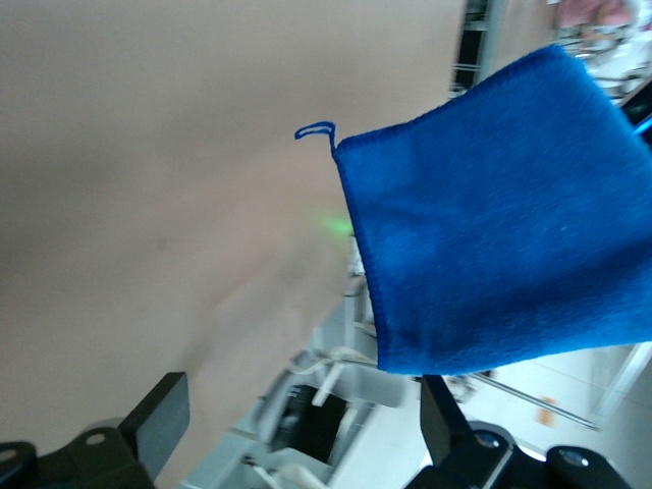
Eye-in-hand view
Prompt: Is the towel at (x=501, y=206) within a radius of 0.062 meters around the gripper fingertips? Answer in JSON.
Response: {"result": false}

